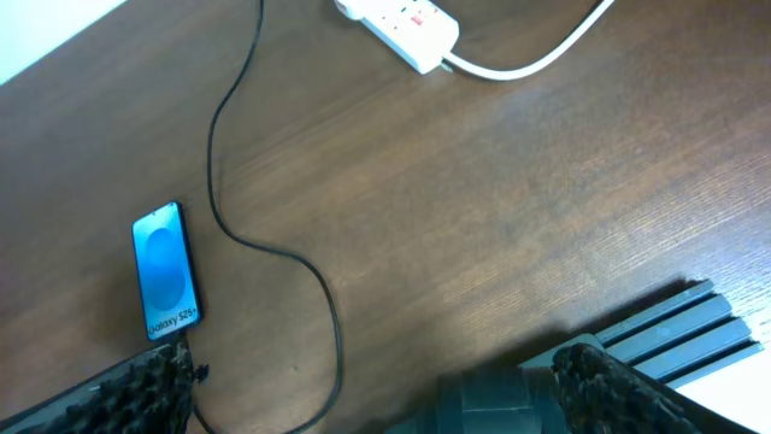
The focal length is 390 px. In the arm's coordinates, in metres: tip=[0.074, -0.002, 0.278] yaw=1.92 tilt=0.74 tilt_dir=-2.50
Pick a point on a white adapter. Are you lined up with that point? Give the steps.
White adapter: at (413, 25)
Spot straight below the gripper: (463, 336)
Offset right in the picture ≈ -0.037 m
Offset up in the picture ≈ 0.337 m
Picture right, in the arm's axes = (cos(yaw), sin(yaw)) = (cos(1.92), sin(1.92)) = (-0.342, 0.940)
Picture up, in the arm's axes = (-sin(yaw), cos(yaw)) = (-0.940, -0.342)
Move = offset right × picture right + offset up × picture up = -0.037 × (-0.342, 0.940) + 0.337 × (-0.940, -0.342) = (-0.304, -0.150) m
Target = tip + move = (0.074, -0.002) + (-0.304, -0.150) = (-0.230, -0.152) m
Length of the move = √((-0.304)² + (-0.150)²) = 0.339 m
Lined up (within 0.02 m)? 0.339 ≥ 0.02, so no
